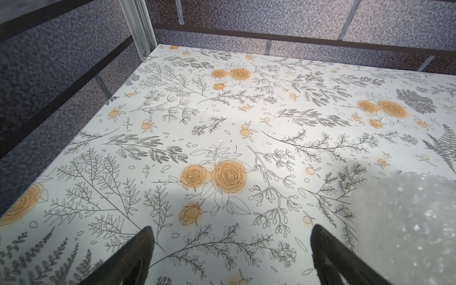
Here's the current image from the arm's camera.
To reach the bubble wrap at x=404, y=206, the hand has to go right.
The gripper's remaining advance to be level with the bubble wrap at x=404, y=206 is 0.017m.
